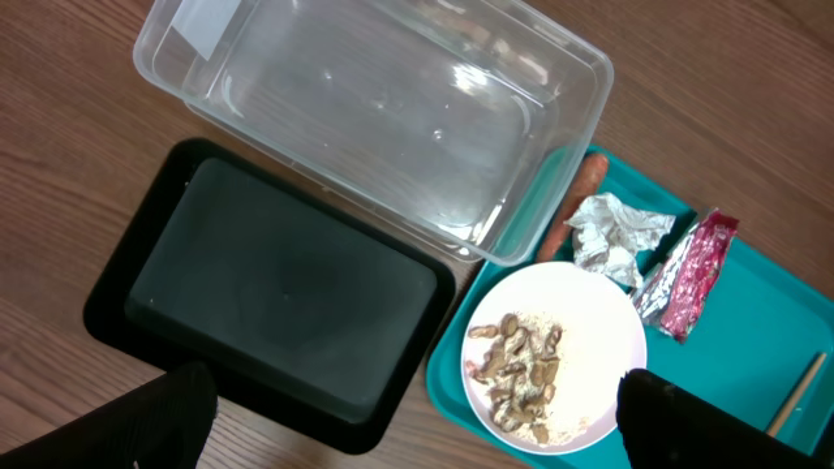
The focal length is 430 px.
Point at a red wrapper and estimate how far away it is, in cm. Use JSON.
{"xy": [670, 298], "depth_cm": 40.6}
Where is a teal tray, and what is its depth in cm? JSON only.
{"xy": [762, 331], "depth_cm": 45.5}
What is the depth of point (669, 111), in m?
0.445
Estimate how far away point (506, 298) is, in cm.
40.8
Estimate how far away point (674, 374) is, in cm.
44.1
